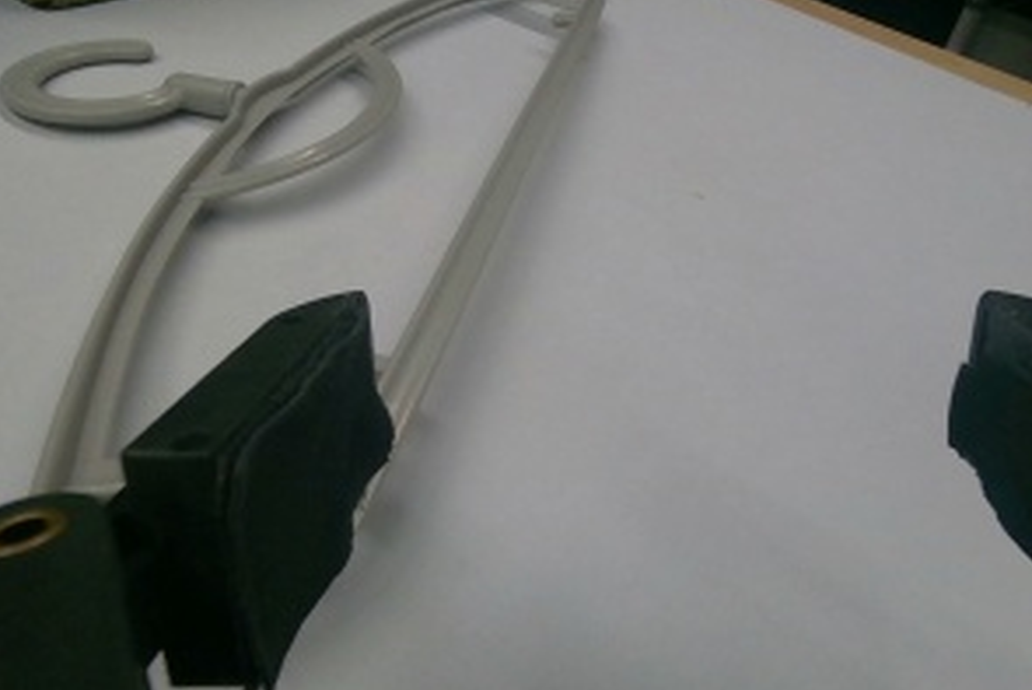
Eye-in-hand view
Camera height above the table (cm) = 15
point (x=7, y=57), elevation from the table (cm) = 0
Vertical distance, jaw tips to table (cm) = 7
